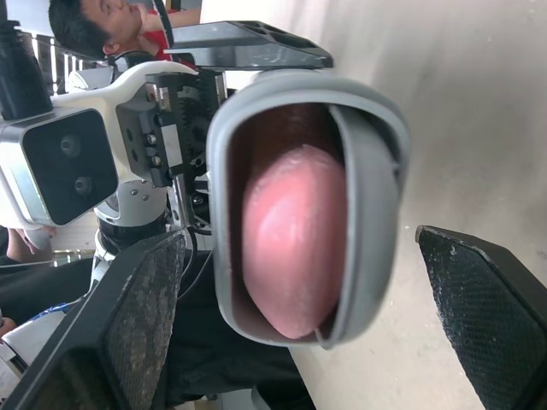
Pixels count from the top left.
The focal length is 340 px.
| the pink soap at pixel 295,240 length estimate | 4 centimeters |
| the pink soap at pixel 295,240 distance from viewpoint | 6 centimeters |
